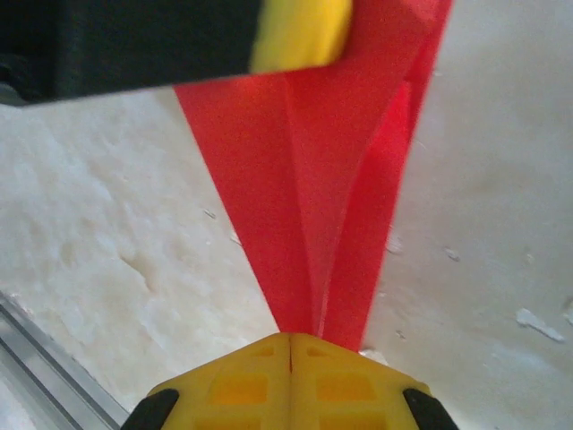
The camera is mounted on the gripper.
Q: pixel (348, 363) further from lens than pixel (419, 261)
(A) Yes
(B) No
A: B
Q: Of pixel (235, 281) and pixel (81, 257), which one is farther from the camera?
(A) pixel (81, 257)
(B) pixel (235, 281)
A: A
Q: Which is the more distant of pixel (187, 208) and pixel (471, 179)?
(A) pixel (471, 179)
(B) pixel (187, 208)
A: B
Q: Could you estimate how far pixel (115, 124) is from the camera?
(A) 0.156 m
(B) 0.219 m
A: A
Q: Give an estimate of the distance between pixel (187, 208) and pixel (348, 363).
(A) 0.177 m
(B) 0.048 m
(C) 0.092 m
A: C
